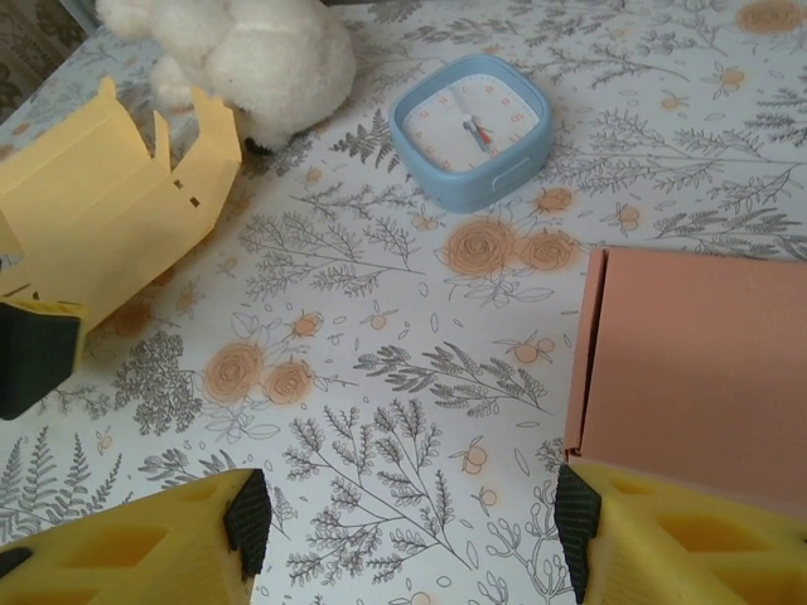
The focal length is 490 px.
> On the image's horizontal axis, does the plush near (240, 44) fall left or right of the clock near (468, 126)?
left
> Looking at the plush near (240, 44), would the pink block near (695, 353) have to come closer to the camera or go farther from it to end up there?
farther
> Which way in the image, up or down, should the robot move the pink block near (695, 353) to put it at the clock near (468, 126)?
up
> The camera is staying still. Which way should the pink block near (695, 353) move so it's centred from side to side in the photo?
left
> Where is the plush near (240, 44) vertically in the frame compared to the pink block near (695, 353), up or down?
up
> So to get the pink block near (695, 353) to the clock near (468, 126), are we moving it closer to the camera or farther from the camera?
farther
